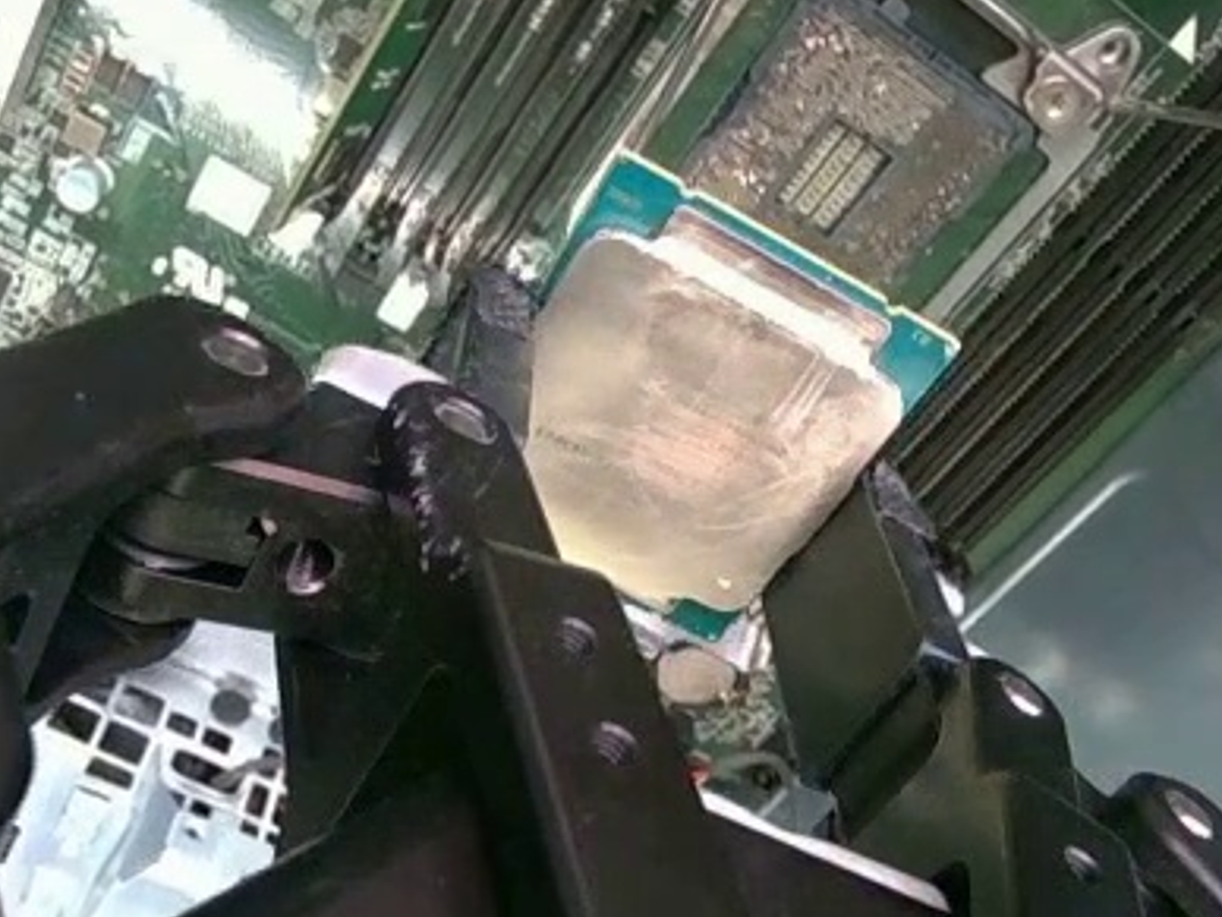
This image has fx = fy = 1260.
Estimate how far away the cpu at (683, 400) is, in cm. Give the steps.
Actual span ≈ 4.2 cm
Edges: (538, 313), (843, 496)
Span in pixels = √((843 − 538)² + (496 − 313)²) = 356 px
Distance = focal length × actual span ÷ span in pixels = 1260 × 4.2 ÷ 356 = 14.9 cm
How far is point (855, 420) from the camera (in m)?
0.143
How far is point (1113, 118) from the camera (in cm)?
23.1
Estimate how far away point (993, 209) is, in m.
0.241
